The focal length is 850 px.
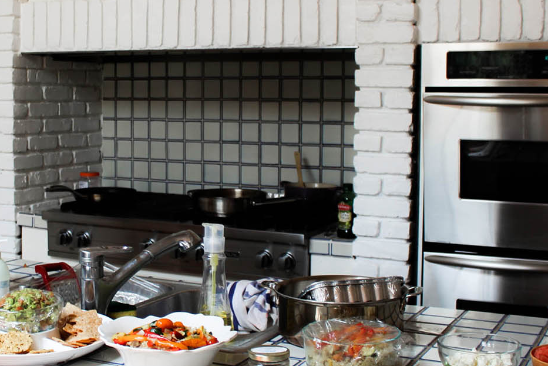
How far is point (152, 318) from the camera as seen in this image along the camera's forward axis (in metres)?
1.95

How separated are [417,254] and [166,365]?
67.5 inches

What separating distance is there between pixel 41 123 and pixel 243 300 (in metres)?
2.24

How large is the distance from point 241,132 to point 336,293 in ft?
6.74

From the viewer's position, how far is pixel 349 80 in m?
3.85

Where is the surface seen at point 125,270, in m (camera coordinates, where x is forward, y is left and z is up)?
(2.13, 0.38, -0.22)

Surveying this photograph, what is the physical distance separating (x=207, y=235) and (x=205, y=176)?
2219 millimetres

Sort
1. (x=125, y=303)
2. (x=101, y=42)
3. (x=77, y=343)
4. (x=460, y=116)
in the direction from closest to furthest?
(x=77, y=343) < (x=125, y=303) < (x=460, y=116) < (x=101, y=42)

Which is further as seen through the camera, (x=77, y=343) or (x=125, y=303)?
(x=125, y=303)

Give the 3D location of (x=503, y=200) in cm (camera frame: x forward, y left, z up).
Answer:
(307, -80, -6)

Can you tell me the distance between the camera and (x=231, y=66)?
406 centimetres

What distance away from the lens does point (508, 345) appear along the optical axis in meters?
1.76

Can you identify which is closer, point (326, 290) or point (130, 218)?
point (326, 290)

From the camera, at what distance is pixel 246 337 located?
2.00m

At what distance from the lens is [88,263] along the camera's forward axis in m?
2.09

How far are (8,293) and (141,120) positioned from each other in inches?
90.9

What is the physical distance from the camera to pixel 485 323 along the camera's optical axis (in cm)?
226

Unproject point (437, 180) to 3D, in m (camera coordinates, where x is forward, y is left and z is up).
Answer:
(3.14, -0.58, 0.01)

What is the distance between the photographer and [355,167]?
3417 millimetres

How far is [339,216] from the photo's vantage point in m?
3.40

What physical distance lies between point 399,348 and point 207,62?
2.59m

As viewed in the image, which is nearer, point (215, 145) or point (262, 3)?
point (262, 3)

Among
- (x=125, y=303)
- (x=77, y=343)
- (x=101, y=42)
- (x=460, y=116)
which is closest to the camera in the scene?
(x=77, y=343)
